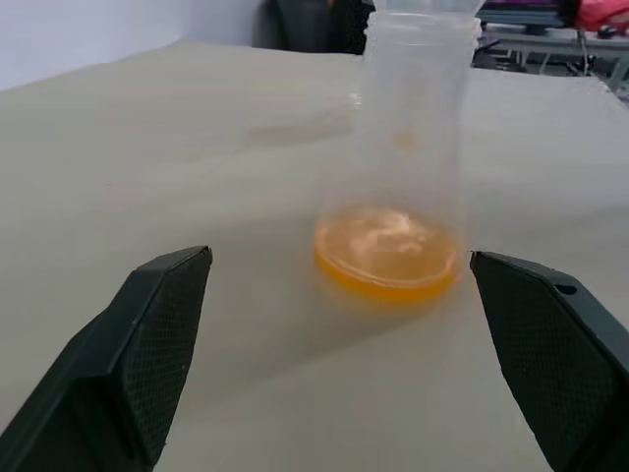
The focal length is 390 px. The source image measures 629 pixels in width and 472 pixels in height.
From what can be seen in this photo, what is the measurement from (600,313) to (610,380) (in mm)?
13

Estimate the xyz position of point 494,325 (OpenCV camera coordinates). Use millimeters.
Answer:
(44, 22, 94)

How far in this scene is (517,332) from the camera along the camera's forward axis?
83mm

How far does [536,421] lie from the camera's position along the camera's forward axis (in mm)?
75

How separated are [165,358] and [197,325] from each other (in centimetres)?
2.1

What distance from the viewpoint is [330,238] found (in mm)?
235

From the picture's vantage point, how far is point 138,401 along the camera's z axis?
0.204 feet

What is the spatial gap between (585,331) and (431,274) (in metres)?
0.15

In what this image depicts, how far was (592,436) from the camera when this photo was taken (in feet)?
0.20

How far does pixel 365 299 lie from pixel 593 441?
0.459 feet

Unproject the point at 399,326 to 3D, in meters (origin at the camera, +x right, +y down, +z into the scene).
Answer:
(0.041, 0.043, 0.185)

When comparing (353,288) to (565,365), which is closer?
(565,365)

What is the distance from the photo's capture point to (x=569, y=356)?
0.07 m

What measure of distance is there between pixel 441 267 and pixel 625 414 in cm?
16.0

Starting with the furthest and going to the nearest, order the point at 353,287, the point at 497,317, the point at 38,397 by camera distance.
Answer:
the point at 353,287 → the point at 497,317 → the point at 38,397

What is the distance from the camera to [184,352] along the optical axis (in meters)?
0.08

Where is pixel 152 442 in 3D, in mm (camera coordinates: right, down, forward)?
(-28, 36, 67)

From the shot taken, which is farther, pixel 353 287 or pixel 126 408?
pixel 353 287

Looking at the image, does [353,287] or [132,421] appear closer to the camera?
[132,421]

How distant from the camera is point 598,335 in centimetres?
6.3

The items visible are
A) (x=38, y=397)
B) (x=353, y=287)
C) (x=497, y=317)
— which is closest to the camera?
(x=38, y=397)

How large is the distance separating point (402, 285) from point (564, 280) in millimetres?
127

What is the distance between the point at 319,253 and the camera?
223mm
